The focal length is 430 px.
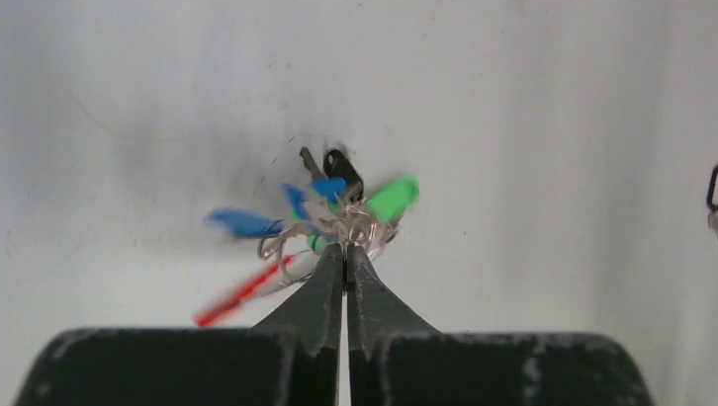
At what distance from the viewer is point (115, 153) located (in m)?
0.266

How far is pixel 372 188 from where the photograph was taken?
12.79 inches

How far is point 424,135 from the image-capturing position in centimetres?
33.3

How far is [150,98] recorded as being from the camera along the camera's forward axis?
269mm

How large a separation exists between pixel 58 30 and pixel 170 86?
68 mm

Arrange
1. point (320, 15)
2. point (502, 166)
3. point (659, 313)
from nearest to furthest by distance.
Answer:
point (320, 15)
point (502, 166)
point (659, 313)

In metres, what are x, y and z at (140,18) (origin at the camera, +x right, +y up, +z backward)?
(-0.136, 0.116, -0.261)

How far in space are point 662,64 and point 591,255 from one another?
0.190m

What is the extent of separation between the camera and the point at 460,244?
0.356 meters

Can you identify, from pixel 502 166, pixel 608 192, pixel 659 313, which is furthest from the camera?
pixel 659 313

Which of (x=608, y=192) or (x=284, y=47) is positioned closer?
(x=284, y=47)

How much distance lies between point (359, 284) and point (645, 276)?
438 millimetres

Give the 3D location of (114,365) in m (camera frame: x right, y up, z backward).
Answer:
(-0.019, -0.013, -0.033)

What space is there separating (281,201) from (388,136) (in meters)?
0.094

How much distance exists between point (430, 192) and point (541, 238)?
0.395ft

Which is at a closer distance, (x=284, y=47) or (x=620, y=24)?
(x=284, y=47)

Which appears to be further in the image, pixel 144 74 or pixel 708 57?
pixel 708 57

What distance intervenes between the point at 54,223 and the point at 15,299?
0.175 ft

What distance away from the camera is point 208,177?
0.286m

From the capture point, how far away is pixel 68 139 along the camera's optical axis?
25.7 centimetres

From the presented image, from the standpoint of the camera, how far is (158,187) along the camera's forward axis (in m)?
0.277

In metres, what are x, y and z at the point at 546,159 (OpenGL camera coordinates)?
(0.163, 0.038, -0.372)

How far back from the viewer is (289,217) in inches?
12.12
